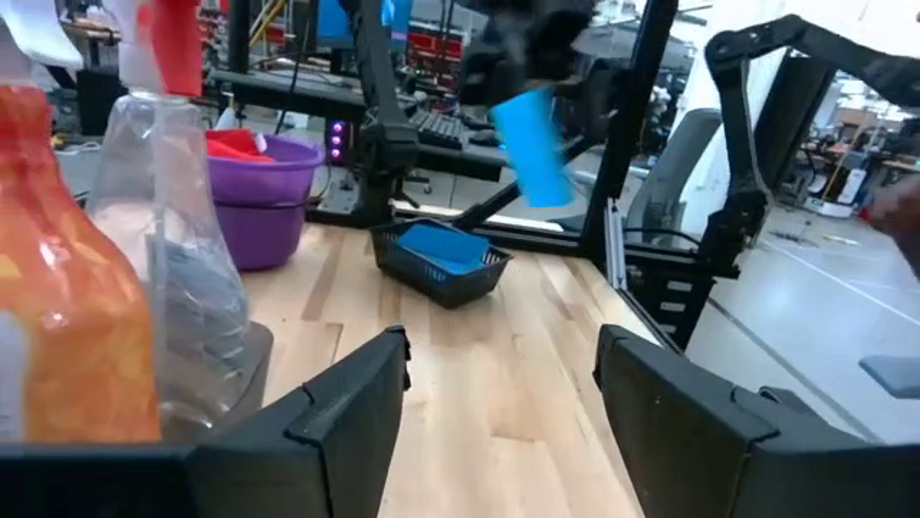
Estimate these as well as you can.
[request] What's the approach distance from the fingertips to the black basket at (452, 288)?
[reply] 38.0 centimetres.
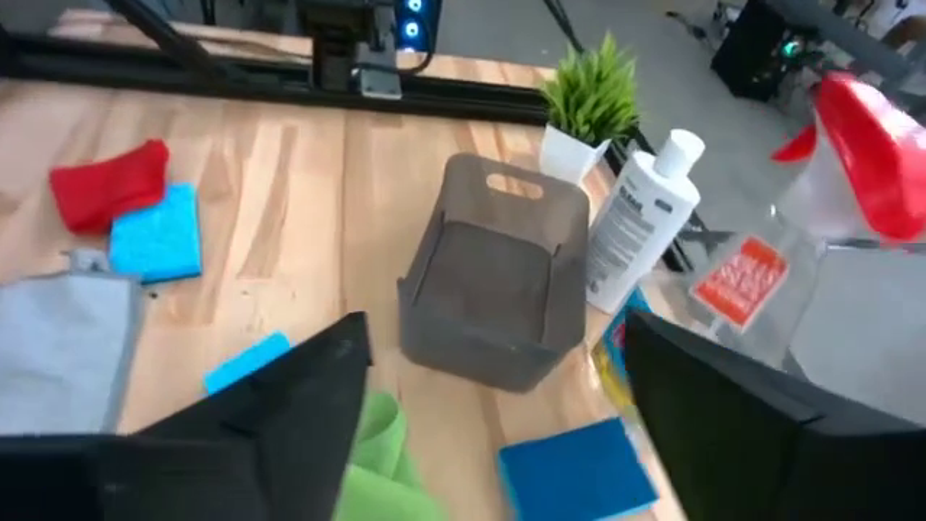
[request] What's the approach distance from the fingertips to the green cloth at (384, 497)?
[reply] 11.9 centimetres.
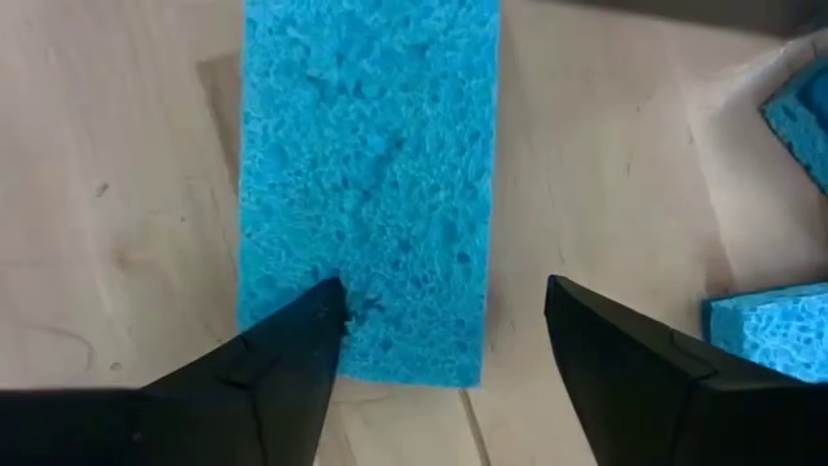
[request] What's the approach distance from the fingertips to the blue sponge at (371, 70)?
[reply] 1.5 centimetres.
